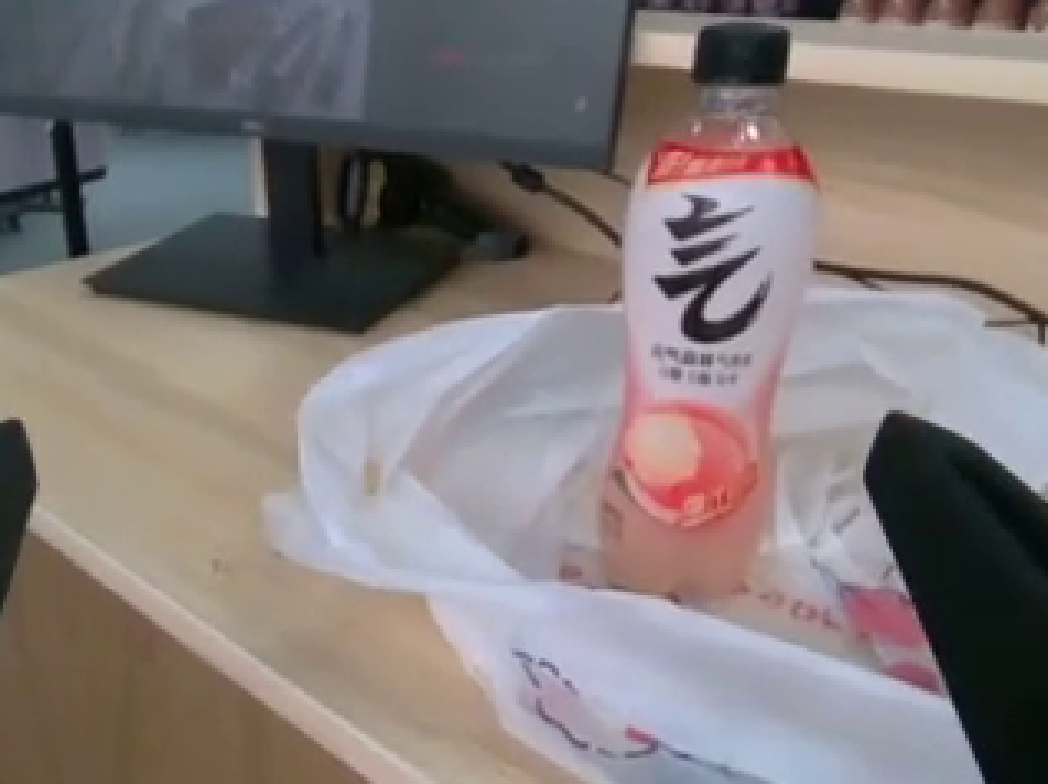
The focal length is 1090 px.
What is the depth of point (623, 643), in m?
0.33
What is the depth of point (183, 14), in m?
0.73
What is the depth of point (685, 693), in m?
0.32
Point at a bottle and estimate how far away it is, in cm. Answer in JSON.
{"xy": [719, 253], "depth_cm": 35.7}
